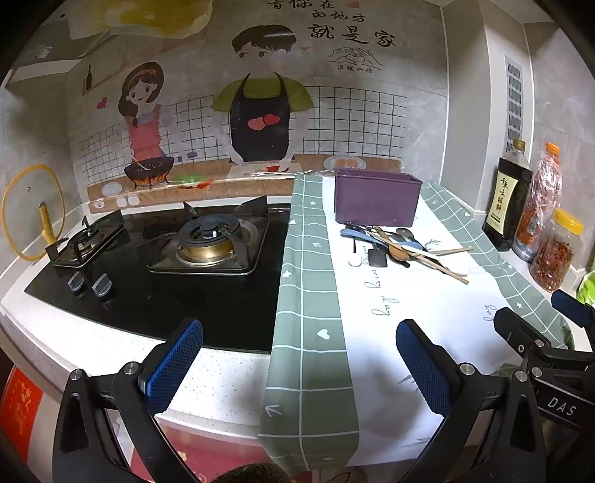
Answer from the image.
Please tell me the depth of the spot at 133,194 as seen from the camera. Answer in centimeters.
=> The depth is 63.2 centimeters.
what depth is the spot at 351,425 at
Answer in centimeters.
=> 15.0 centimeters or so.
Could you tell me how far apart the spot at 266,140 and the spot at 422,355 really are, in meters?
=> I get 0.612 meters.
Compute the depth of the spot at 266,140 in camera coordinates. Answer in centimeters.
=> I'd say 56.4 centimeters.
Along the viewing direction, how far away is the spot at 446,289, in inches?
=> Roughly 11.8 inches.
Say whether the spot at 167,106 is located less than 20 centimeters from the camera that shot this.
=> no
